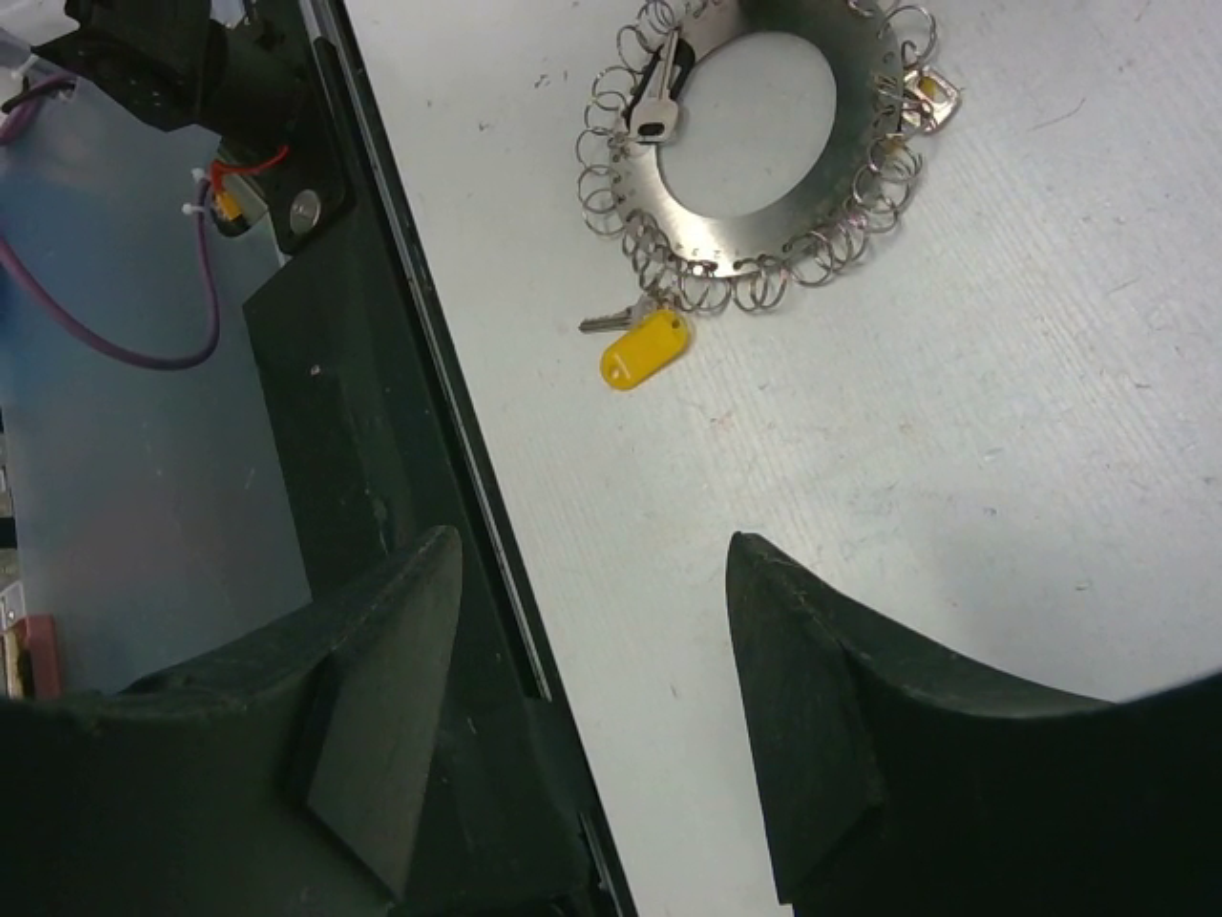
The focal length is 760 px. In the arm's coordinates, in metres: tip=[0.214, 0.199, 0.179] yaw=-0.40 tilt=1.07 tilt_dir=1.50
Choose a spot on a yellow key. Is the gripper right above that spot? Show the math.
Yellow key: at (659, 339)
Going straight down, the gripper lands at: (826, 546)
Gap right in the image ~ -0.071 m
Gap up in the image ~ 0.094 m
Image right, in the arm's axes = (cos(yaw), sin(yaw)) = (cos(-0.40), sin(-0.40)) = (0.921, -0.389)
Image up, in the arm's axes = (-sin(yaw), cos(yaw)) = (0.389, 0.921)
Move = gap right * image right + gap up * image up = -0.071 * (0.921, -0.389) + 0.094 * (0.389, 0.921) = (-0.029, 0.114) m
Target = tip + move = (0.214, 0.199) + (-0.029, 0.114) = (0.185, 0.313) m
Distance to move = sqrt((-0.029)**2 + 0.114**2) = 0.118 m
Lined up (within 0.02 m)? 0.118 >= 0.02, so no
